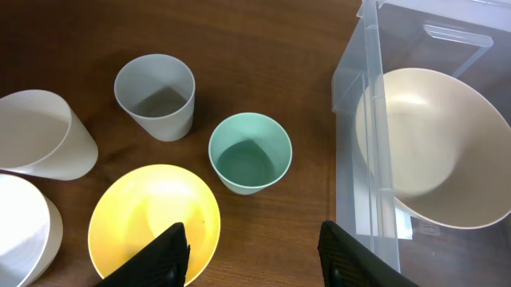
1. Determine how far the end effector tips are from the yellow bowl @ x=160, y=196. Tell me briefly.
Close to 22.5 cm.
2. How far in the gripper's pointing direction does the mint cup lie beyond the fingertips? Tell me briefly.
Estimated 21.8 cm.
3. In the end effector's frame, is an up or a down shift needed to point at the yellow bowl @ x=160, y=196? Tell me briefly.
Move down.
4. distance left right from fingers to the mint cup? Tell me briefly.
0.6 cm left to line up with the mint cup.
